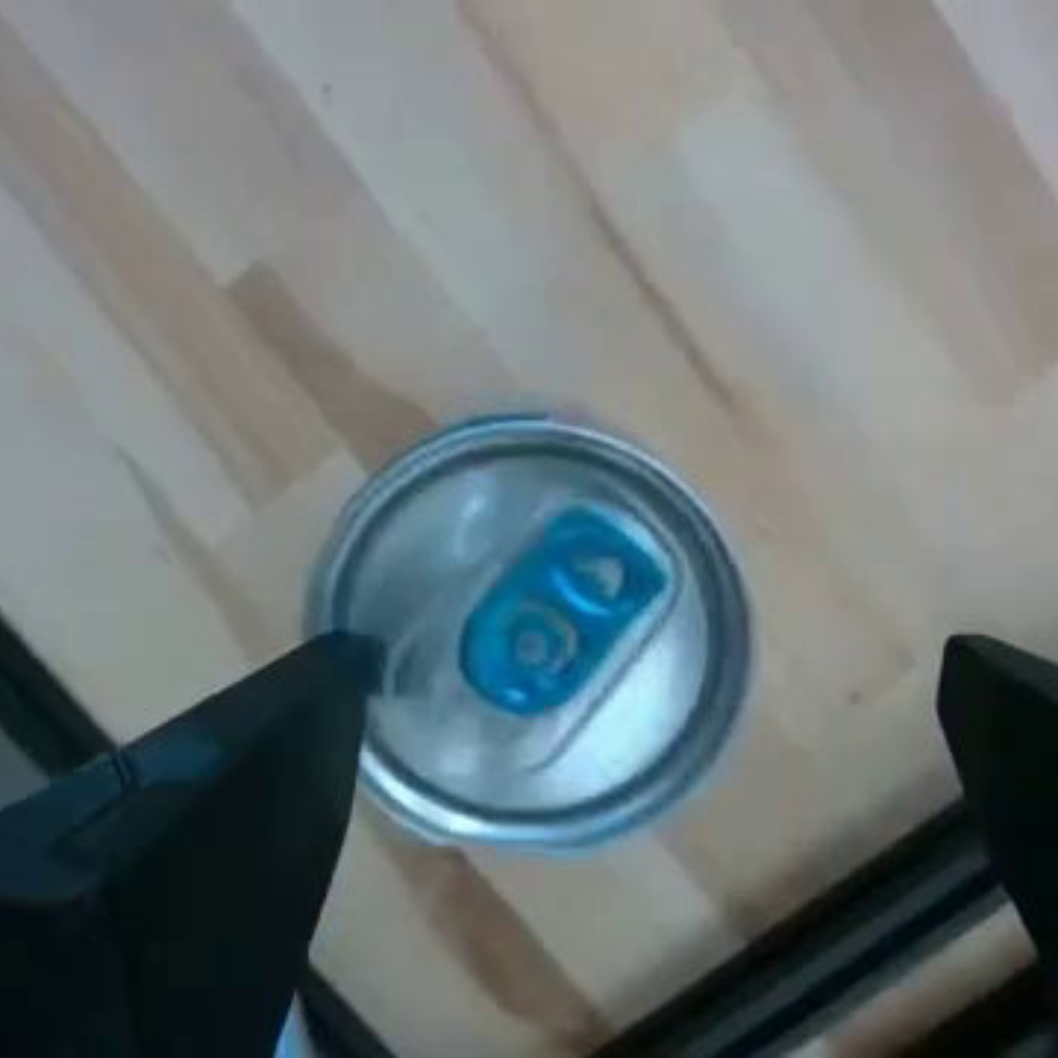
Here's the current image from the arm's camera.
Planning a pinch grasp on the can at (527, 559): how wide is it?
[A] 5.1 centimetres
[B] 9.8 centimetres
B

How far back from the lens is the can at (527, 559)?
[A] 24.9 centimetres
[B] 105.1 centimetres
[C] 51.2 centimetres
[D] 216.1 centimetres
A

